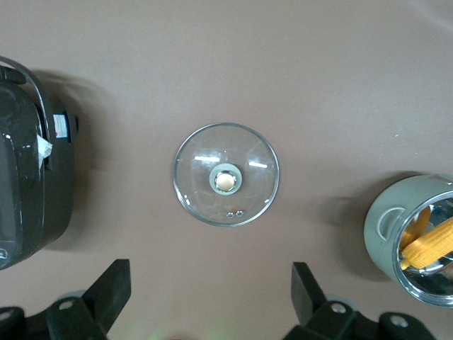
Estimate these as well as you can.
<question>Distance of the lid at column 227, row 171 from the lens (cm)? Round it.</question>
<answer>Approx. 58 centimetres.</answer>
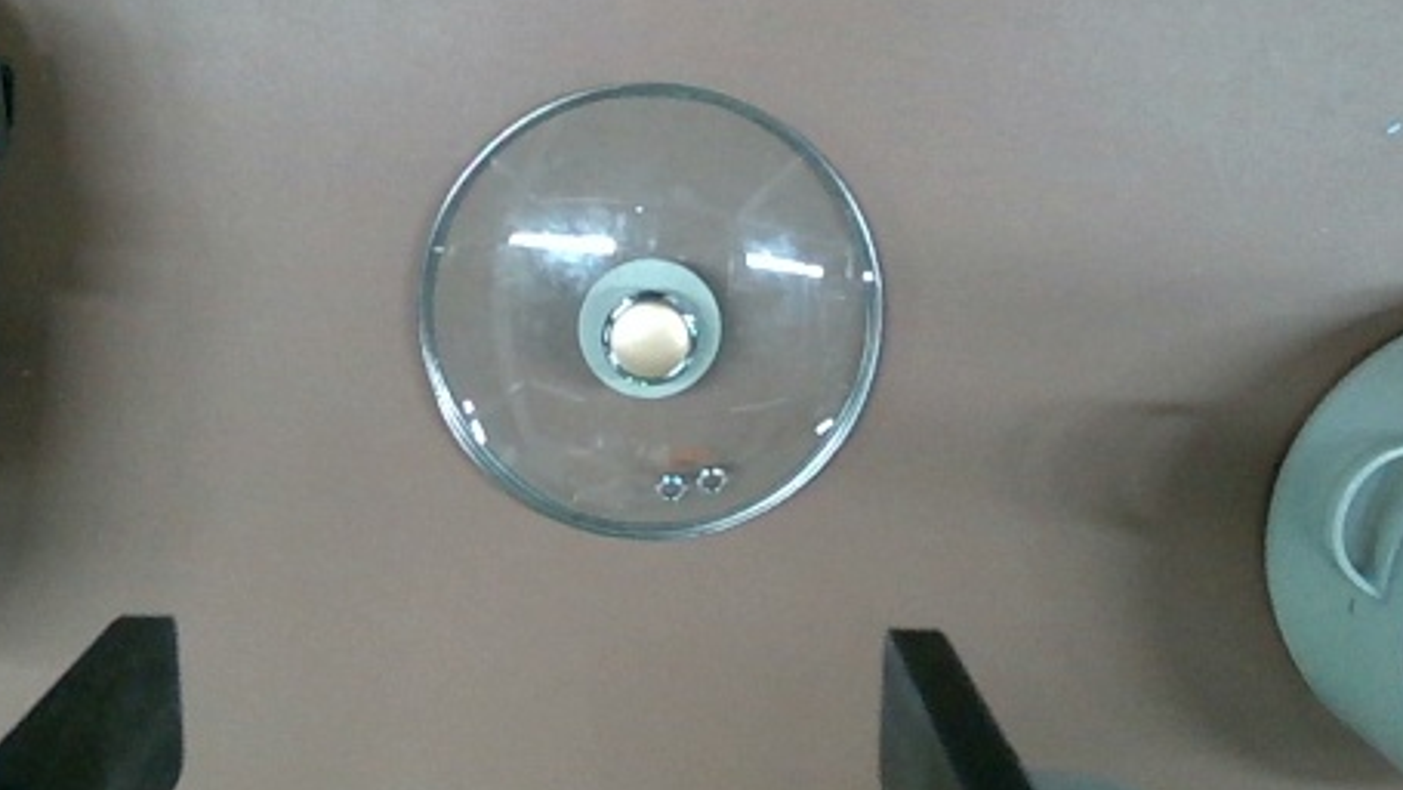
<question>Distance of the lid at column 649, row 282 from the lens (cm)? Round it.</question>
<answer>Approx. 58 centimetres.</answer>
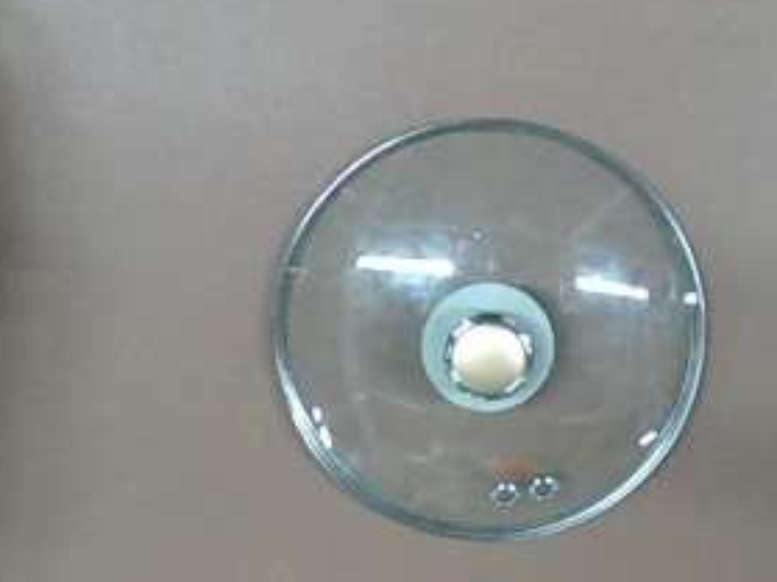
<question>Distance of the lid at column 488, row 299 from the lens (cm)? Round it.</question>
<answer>Approx. 57 centimetres.</answer>
